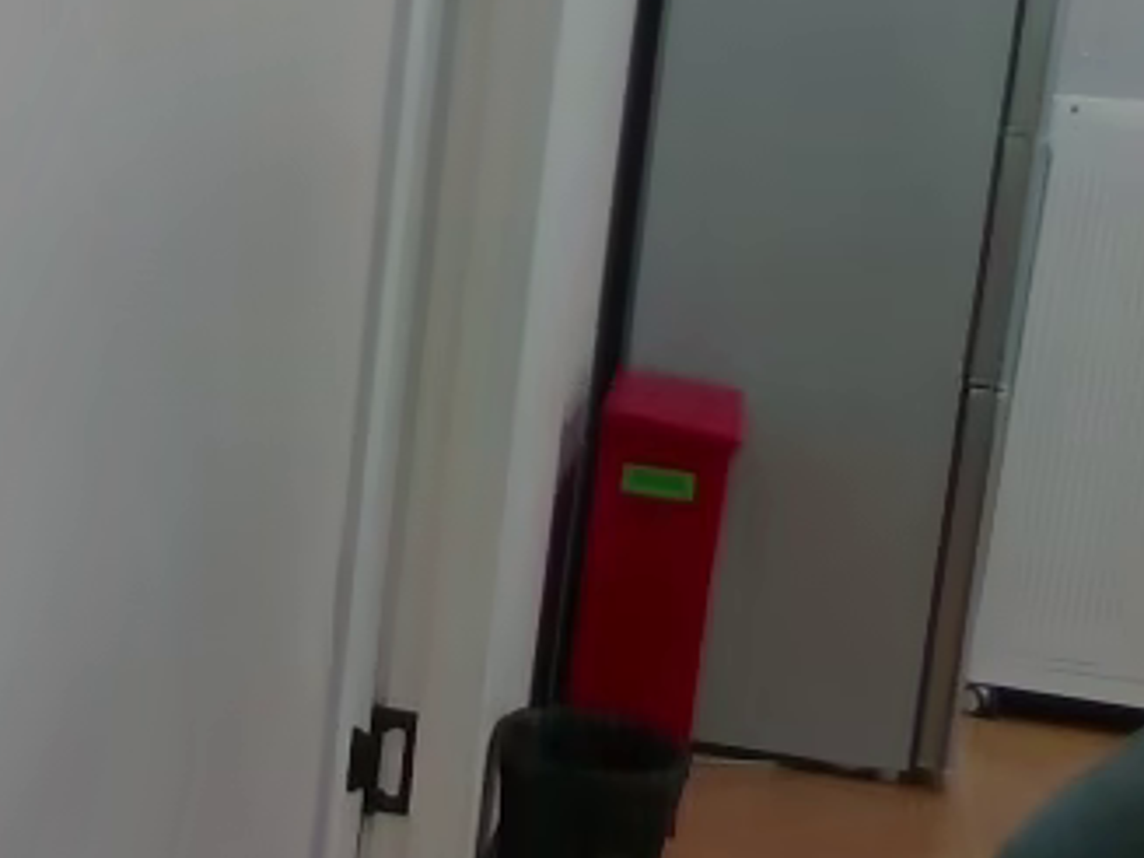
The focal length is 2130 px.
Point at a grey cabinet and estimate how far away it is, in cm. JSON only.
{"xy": [869, 176], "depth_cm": 321.4}
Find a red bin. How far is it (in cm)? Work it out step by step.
Position in the image: (655, 544)
Edge pixels: (581, 544), (715, 567)
Span in pixels = sqrt((715 - 581)^2 + (567 - 544)^2) = 136 px
Actual span ≈ 18.5 cm
Depth = focal length * actual span / span in pixels = 2130 * 18.5 / 136 = 289.7 cm
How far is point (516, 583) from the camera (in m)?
2.578
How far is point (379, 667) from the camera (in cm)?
245.3
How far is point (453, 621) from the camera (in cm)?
243.6
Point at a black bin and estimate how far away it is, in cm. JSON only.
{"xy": [582, 838], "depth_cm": 253.0}
